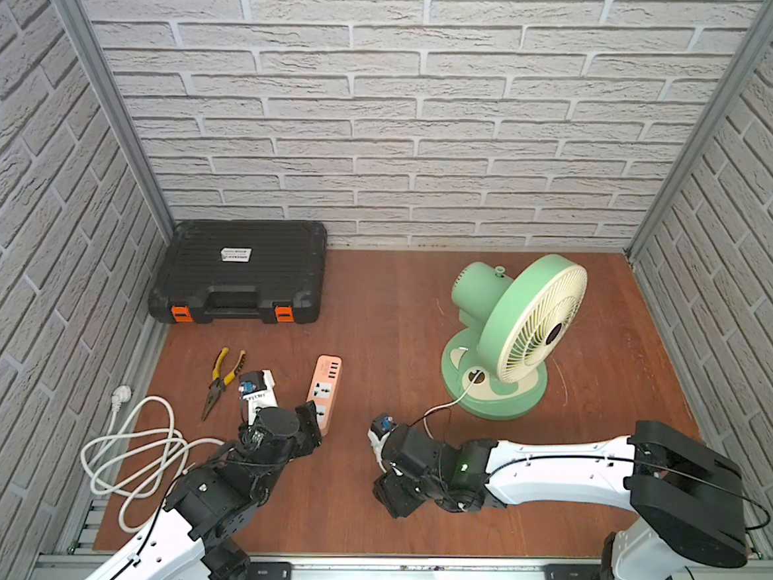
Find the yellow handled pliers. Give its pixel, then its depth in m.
(214, 392), 0.962 m
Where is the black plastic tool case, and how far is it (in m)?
(220, 268), 1.095 m
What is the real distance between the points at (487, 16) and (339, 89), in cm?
30.0
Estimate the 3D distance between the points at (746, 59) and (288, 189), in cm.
93.4
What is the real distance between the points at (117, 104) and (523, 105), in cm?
80.6
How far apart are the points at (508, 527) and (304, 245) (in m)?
0.725
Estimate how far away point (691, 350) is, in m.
1.046
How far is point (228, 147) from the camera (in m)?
1.051
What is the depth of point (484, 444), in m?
0.626
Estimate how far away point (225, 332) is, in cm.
106.6
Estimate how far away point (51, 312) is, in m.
0.792
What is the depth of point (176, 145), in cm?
104.4
